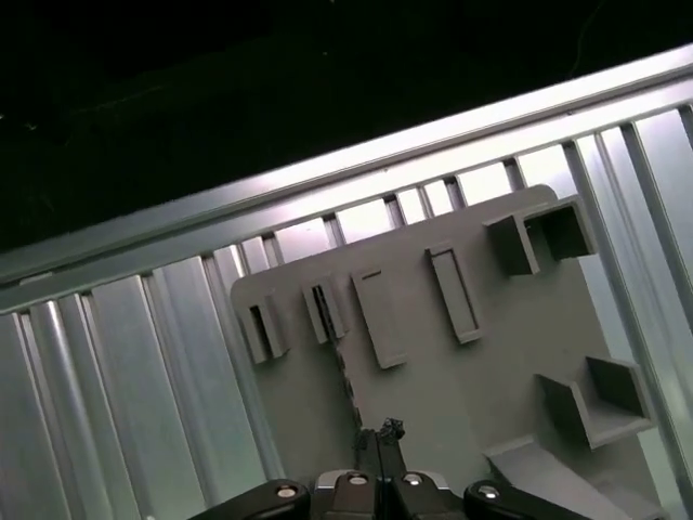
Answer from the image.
Relative to the camera, pixel [545, 62] sits at a depth of 109 cm.
Relative to the camera, pixel [597, 480] sits at a depth of 25 cm.
Relative to the camera, pixel [329, 46] sits at a depth of 109 cm.
Relative to the camera, pixel [63, 490] sits at a depth of 26 cm.
Relative to the camera, pixel [73, 369] sits at a depth of 26 cm.
